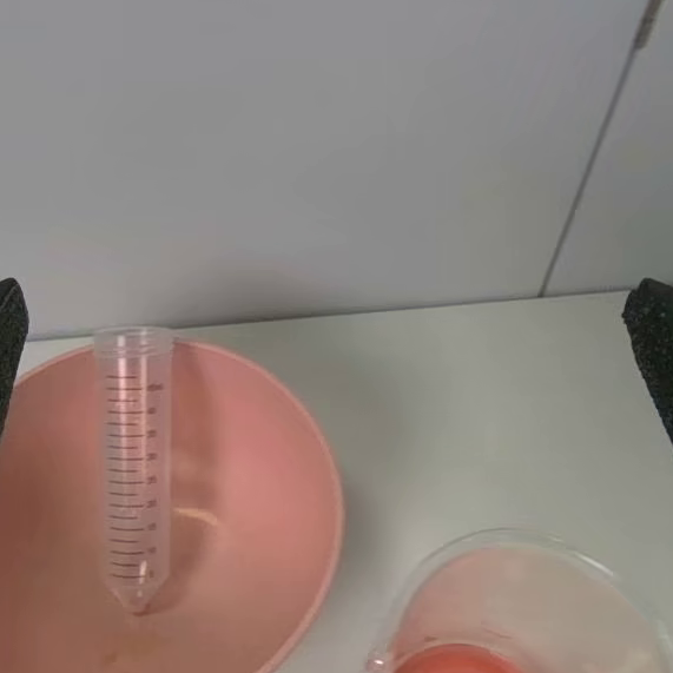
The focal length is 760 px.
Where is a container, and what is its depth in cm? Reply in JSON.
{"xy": [533, 639], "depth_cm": 29.2}
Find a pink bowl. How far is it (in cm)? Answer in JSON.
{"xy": [256, 499], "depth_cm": 32.2}
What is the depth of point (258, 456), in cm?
31.7
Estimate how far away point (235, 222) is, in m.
0.354
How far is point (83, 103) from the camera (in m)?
0.297
